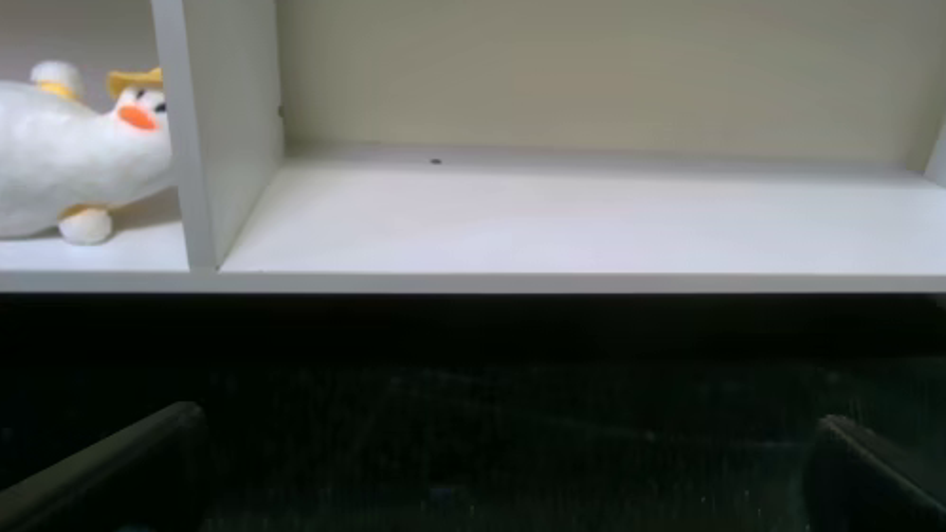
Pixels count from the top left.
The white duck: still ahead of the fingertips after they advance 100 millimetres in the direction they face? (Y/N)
Y

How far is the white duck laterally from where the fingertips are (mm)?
226 millimetres to the left

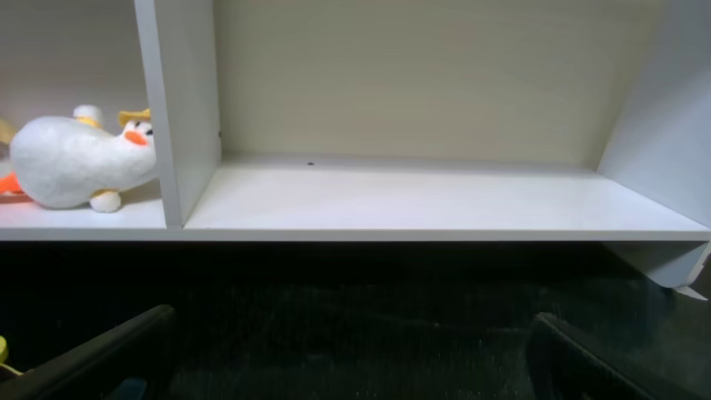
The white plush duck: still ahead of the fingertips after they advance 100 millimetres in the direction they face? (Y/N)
Y

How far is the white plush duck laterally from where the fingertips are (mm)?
226 millimetres to the left

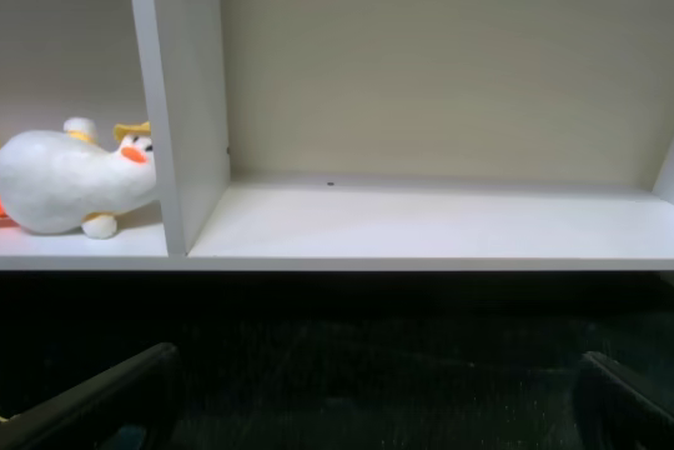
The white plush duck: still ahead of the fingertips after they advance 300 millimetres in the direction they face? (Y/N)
N

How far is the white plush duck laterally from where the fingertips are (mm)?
226 millimetres to the left

